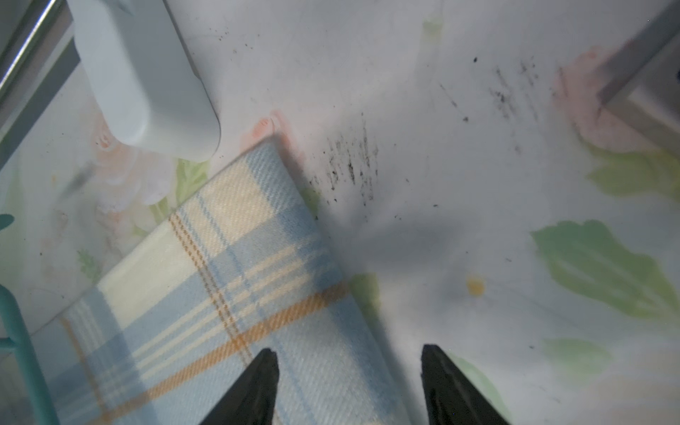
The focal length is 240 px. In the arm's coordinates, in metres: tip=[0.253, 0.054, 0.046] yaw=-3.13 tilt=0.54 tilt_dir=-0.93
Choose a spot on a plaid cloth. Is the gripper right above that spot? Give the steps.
Plaid cloth: pixel (227, 285)
Where the gripper would land: (365, 322)
Gap right in the image ≈ -0.079 m
Gap up in the image ≈ 0.014 m
Image right, in the arm's axes = (cos(yaw), sin(yaw)) = (cos(-3.13), sin(-3.13)) = (-1.000, -0.012)
Image up, in the arm's axes = (-sin(yaw), cos(yaw)) = (0.012, -1.000)
Move = gap right × image right + gap up × image up = -0.079 × (-1.000, -0.012) + 0.014 × (0.012, -1.000) = (0.079, -0.013) m
Goal = tip + move = (0.253, 0.054) + (0.079, -0.013) = (0.332, 0.041) m
Length of the move = √(0.079² + (-0.013)²) = 0.080 m
Lined up (within 0.02 m)? 0.080 ≥ 0.02, so no
